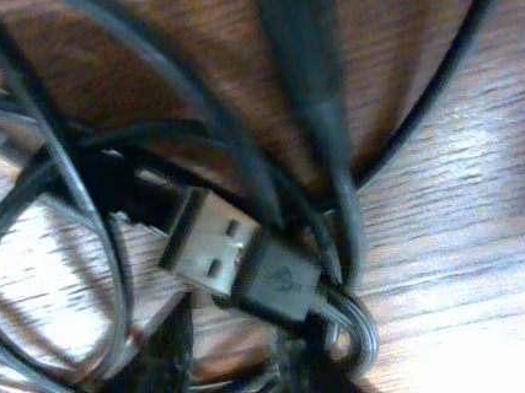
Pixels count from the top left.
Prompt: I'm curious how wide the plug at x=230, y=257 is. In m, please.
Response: 0.014

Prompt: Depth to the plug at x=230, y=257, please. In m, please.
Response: 0.068

